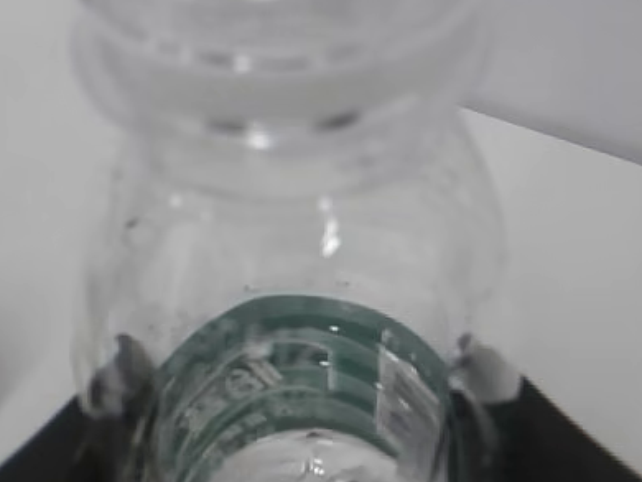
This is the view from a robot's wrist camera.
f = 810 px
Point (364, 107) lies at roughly 43.5 centimetres from the camera.
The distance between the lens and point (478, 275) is 39.2 centimetres.
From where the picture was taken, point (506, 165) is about 43.6 centimetres away.
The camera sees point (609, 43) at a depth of 40.7 centimetres.
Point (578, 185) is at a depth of 42.7 centimetres.
